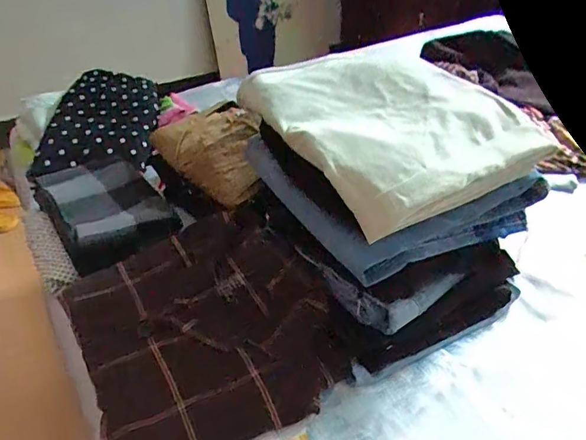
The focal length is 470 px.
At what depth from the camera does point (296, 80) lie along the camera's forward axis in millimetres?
537

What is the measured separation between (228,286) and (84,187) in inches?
12.21

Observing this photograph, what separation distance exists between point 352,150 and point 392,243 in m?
0.094

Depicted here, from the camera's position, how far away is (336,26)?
2.667 metres

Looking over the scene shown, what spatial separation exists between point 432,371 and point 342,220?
20.8 cm

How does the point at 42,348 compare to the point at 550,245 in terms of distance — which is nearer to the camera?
the point at 550,245

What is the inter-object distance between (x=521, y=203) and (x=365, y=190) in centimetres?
18.0

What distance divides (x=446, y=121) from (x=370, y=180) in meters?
0.113

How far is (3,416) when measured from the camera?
1.737 metres

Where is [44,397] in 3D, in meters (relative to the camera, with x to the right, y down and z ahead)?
(-0.947, 0.675, 1.784)

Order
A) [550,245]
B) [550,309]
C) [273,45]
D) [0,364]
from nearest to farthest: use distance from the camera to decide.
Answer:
1. [550,309]
2. [550,245]
3. [0,364]
4. [273,45]

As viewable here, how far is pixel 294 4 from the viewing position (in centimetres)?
230.1

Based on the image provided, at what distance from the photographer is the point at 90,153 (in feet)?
2.634

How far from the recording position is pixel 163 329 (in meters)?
0.526

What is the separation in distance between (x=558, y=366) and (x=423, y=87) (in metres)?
0.343

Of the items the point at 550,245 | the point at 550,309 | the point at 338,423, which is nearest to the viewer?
the point at 338,423

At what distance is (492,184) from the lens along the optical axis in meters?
0.458

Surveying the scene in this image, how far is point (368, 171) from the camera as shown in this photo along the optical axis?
41.8 cm

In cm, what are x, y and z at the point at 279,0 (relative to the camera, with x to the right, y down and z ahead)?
(-6.5, -103.0, 220.2)

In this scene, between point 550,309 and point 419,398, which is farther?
point 550,309

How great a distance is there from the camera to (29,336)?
67.13 inches

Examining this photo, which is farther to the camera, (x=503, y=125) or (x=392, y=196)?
(x=503, y=125)

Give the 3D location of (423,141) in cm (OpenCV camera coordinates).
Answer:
(12.3, -7.4, 44.1)
